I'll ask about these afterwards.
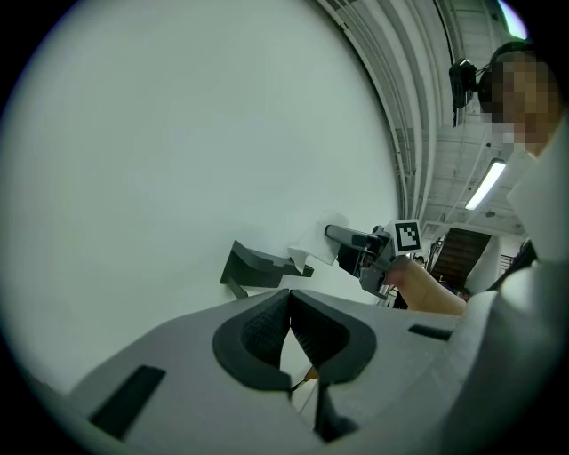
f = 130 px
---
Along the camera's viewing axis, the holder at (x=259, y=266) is 20.0 cm out.
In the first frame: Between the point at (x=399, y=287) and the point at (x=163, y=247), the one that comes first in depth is the point at (x=163, y=247).
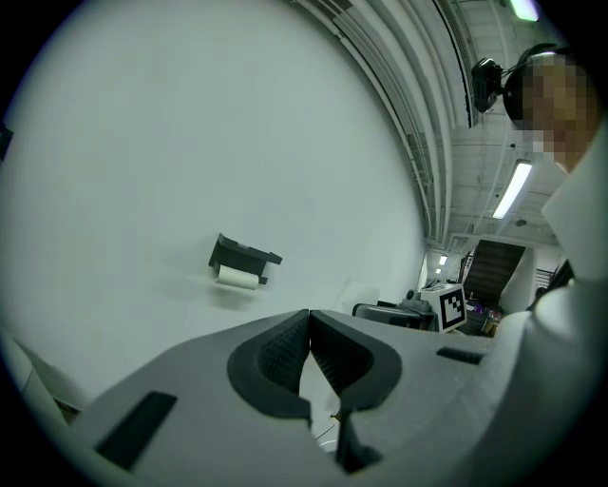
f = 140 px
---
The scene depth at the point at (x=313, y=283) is 62.5 cm.
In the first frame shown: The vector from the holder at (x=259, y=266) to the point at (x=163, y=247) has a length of 16.5 cm.
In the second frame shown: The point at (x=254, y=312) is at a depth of 45.9 cm.
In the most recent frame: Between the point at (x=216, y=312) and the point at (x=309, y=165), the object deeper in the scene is the point at (x=309, y=165).
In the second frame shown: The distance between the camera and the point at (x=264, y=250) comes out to 45.6 cm.
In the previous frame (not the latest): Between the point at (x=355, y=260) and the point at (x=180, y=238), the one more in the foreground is the point at (x=180, y=238).
